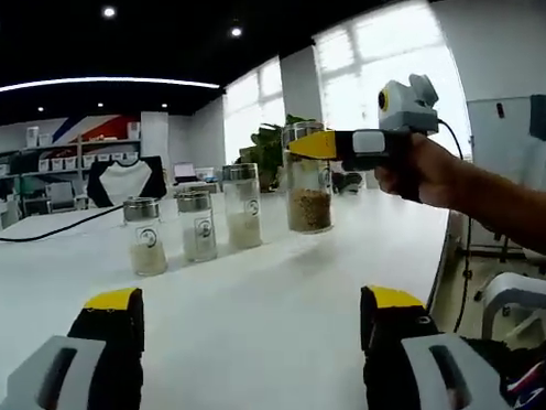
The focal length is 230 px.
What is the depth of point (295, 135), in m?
0.234
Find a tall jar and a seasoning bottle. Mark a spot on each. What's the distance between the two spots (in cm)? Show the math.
Tall jar: at (306, 174), depth ≈ 23.4 cm
Seasoning bottle: at (194, 204), depth ≈ 27.9 cm
Difference in the image plane ≈ 13.2 cm
Depth difference = 27.9 - 23.4 = 4.5 cm
Distance = √(difference in the image plane² + depth difference²) = √(13.2² + 4.5²) = 13.9 cm
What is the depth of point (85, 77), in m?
2.610
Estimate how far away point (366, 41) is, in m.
2.040
